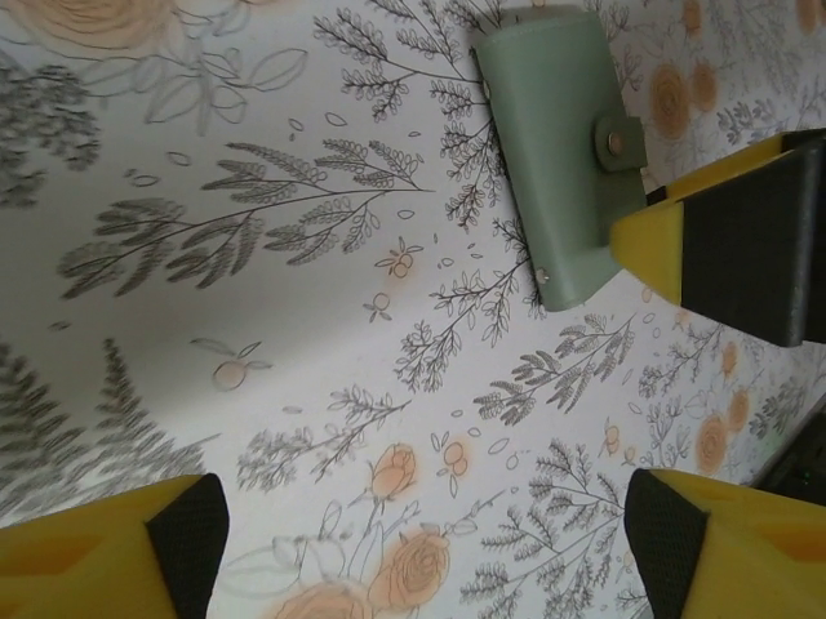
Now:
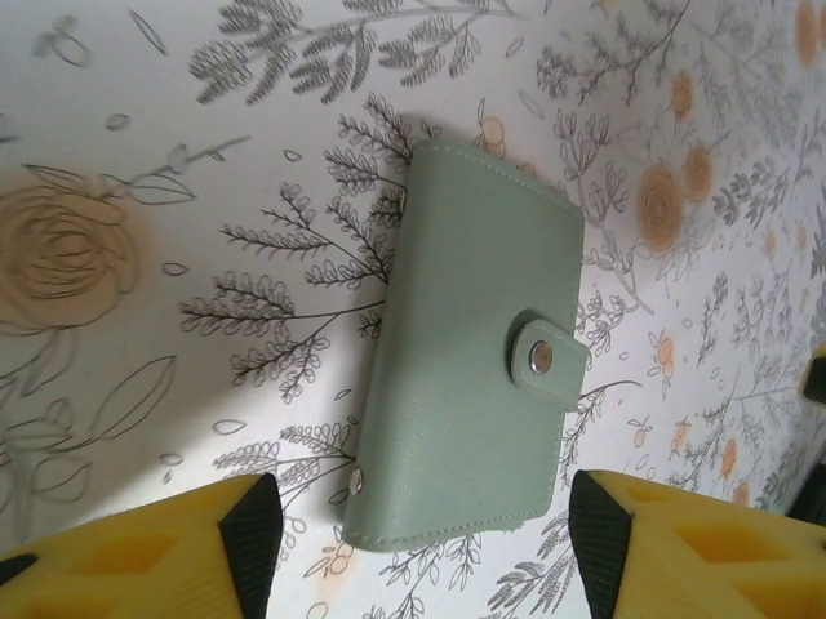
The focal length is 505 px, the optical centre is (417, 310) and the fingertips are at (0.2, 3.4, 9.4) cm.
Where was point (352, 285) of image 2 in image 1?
[428, 56]
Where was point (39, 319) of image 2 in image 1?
out of view
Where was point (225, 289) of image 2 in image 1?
[343, 19]
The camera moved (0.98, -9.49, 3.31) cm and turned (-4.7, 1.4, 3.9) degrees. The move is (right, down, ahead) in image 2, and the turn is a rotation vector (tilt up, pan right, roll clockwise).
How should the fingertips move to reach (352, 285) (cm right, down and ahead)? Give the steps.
Match in image 1: (428, 56)
Lens distortion: small
With the camera's turn undone = (428, 56) rotated by (4.7, -1.4, -3.9) degrees = (396, 2)
Parallax in y = 2 − 285 = -283 px
Pixels from centre = 2 − 310 = -308 px
Depth = (focal length × move down − pixels from centre × move ahead) ÷ parallax = (505 × (-9.49) − (-308) × 3.31) ÷ (-283) = (-4792.45 − (-1019.48)) ÷ (-283) = -3772.97 ÷ (-283) = 13.3 cm
Right of the camera = (x − centre x) × depth ÷ focal length = (352 − 417) × 13.3 ÷ 505 = -1.7 cm
Down from the camera = (y − centre y) × depth ÷ focal length = (285 − 310) × 13.3 ÷ 505 = -0.7 cm
From the fingertips = (right, down, depth) − fingertips = (-1.7, -0.7, 13.3) − (0.2, 3.4, 9.4) = (-1.9, -4.1, 3.9) cm
Between the fingers? no
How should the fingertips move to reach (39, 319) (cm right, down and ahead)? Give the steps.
Match in image 1: out of view, so can't triangulate
Depth ≈ 9.1 cm
Right of the camera = (x − centre x) × depth ÷ focal length = (39 − 417) × 9.1 ÷ 505 = -6.8 cm
Down from the camera = (y − centre y) × depth ÷ focal length = (319 − 310) × 9.1 ÷ 505 = 0.2 cm
From the fingertips = (right, down, depth) − fingertips = (-6.8, 0.2, 9.1) − (0.2, 3.4, 9.4) = (-7.0, -3.2, -0.3) cm
Between the fingers? no
